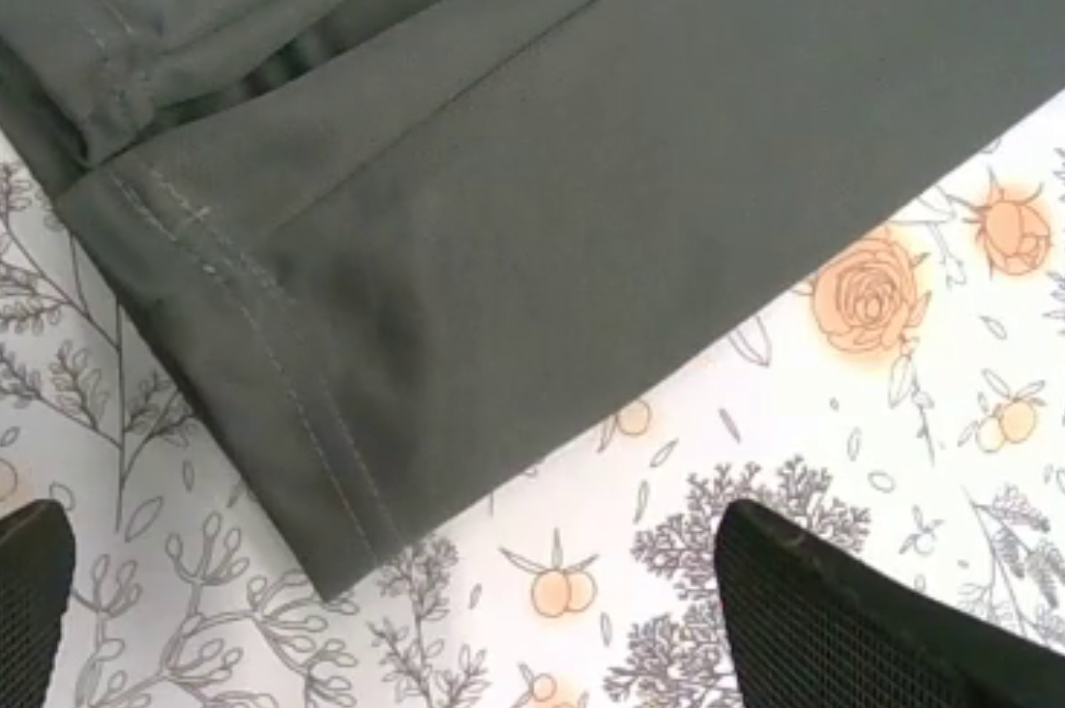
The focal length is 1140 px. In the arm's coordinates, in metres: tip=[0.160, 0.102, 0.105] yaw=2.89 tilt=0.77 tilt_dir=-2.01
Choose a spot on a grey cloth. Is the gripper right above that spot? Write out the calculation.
Grey cloth: at (448, 33)
Spot straight below the gripper: (323, 428)
Error right in the image ~ 0.025 m
Error up in the image ~ 0.079 m
Image right, in the arm's axes = (cos(yaw), sin(yaw)) = (cos(2.89), sin(2.89)) = (-0.969, 0.249)
Image up, in the arm's axes = (-sin(yaw), cos(yaw)) = (-0.249, -0.969)
Move = error right * image right + error up * image up = 0.025 * (-0.969, 0.249) + 0.079 * (-0.249, -0.969) = (-0.044, -0.070) m
New position = tip + move = (0.160, 0.102) + (-0.044, -0.070) = (0.116, 0.032) m
Distance to move = sqrt((-0.044)**2 + (-0.070)**2) = 0.083 m
Lined up (within 0.02 m)? 0.083 >= 0.02, so no
